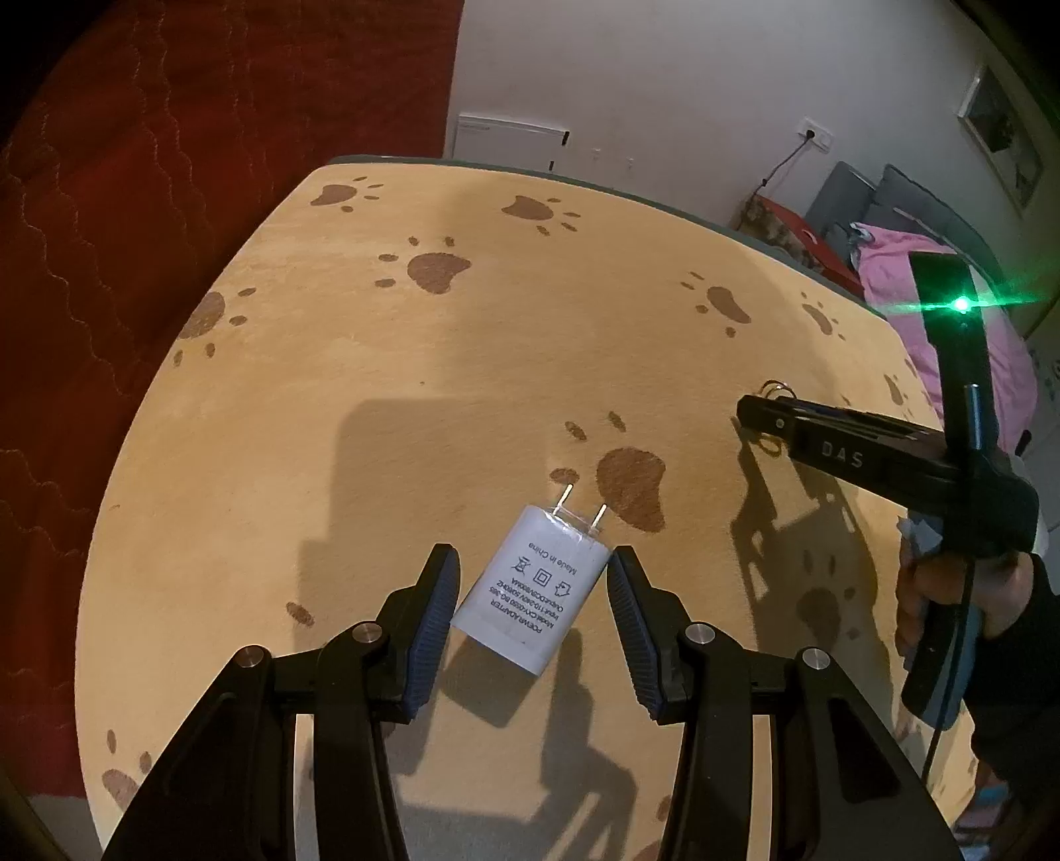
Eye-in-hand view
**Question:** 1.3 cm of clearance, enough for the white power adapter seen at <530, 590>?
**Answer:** no

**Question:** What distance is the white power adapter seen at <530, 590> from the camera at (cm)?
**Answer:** approx. 10.8 cm

